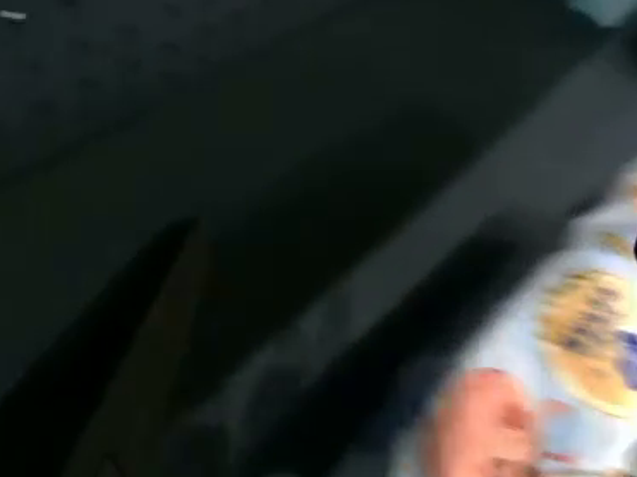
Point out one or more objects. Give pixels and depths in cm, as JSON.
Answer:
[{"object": "pack", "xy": [555, 388], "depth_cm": 18.8}]

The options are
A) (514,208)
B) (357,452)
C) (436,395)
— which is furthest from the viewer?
(514,208)

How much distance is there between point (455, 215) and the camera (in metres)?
0.35

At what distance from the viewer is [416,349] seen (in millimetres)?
304

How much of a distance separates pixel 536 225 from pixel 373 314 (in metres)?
0.13

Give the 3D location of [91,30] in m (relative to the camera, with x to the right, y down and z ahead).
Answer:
(-0.117, -0.109, 0.314)

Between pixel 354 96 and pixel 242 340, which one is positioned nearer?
pixel 242 340

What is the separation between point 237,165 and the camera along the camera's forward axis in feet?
1.14

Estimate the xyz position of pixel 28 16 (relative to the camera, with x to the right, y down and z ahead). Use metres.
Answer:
(-0.136, -0.105, 0.287)

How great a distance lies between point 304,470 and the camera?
0.874 feet

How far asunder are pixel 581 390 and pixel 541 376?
0.58 inches

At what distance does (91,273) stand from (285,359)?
0.361 ft

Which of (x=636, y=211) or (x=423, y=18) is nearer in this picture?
(x=636, y=211)

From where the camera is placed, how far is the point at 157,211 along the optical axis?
0.33 metres

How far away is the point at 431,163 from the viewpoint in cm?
37.1

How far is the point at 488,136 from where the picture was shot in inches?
15.38

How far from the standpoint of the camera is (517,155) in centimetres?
38.5

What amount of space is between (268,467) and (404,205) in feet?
0.57
